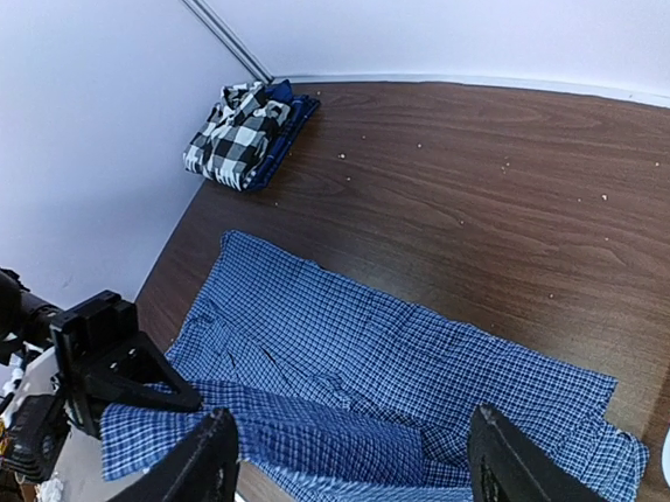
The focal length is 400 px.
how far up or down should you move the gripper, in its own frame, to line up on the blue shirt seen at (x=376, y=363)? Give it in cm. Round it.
23 cm down
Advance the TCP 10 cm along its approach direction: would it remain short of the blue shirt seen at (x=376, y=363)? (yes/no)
Yes
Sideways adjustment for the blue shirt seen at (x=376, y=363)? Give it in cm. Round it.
3 cm to the right
